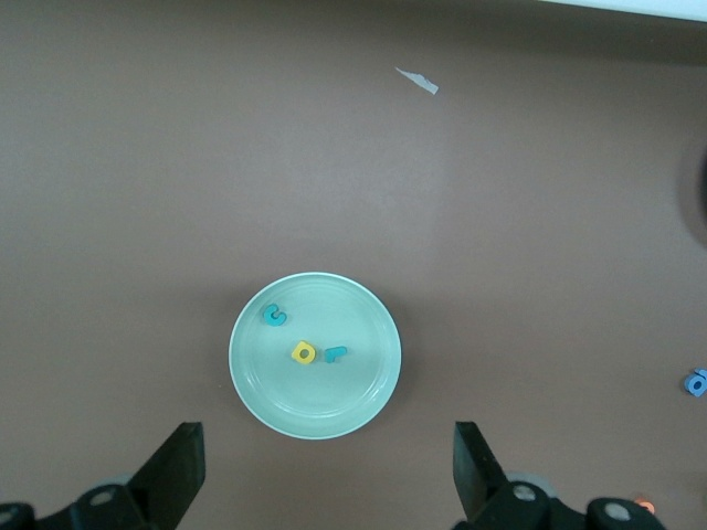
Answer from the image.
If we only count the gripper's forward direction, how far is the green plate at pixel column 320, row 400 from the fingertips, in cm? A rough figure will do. 35
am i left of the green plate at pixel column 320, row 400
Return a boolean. false
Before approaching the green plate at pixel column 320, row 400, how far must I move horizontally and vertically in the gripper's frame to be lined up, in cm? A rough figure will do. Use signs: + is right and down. (-3, 13)
